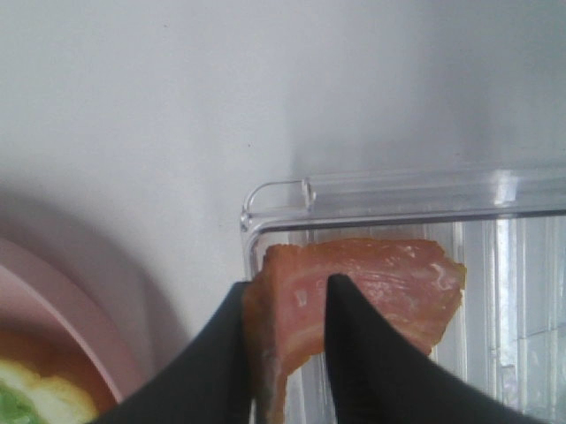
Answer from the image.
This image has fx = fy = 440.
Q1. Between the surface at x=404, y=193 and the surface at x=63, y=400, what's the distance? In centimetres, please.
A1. 15 centimetres

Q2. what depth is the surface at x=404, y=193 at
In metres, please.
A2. 0.17 metres

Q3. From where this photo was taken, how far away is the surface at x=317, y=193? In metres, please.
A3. 0.17 metres

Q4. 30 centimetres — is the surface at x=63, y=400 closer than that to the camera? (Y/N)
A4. Y

